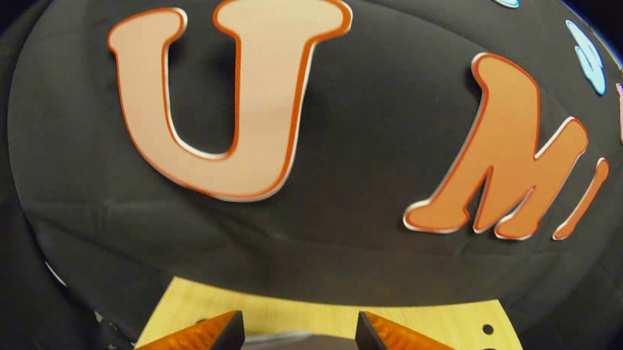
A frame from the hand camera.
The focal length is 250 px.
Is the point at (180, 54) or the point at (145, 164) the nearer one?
It's the point at (180, 54).

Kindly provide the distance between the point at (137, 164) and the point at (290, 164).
approx 0.246 metres

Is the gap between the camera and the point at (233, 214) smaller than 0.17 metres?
no

